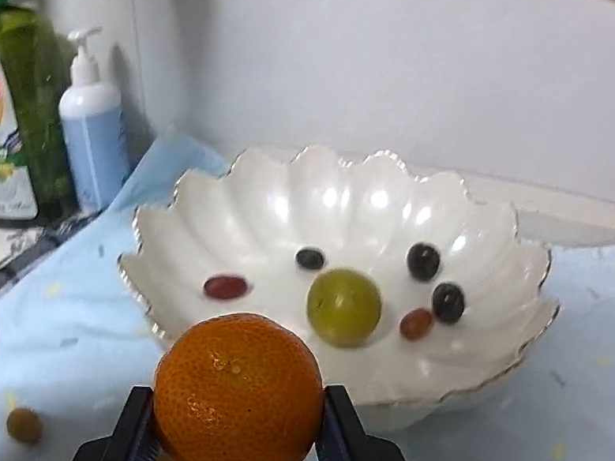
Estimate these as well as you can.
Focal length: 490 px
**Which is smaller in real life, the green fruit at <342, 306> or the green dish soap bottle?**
The green fruit

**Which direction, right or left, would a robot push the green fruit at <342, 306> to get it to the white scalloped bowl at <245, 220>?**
Left

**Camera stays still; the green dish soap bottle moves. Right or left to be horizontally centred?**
Right

